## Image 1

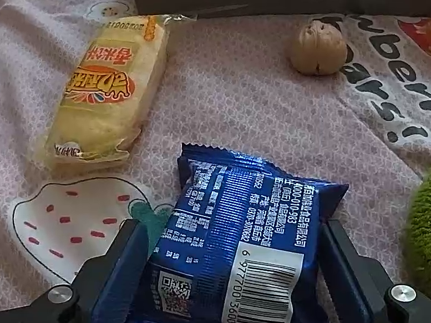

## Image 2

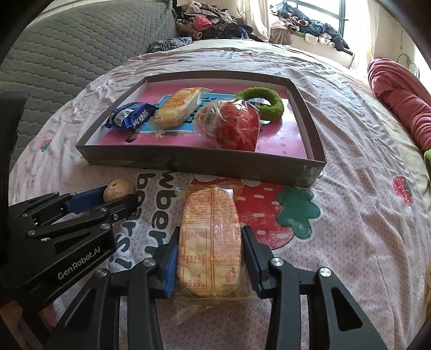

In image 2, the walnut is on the left.
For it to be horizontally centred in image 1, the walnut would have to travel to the left.
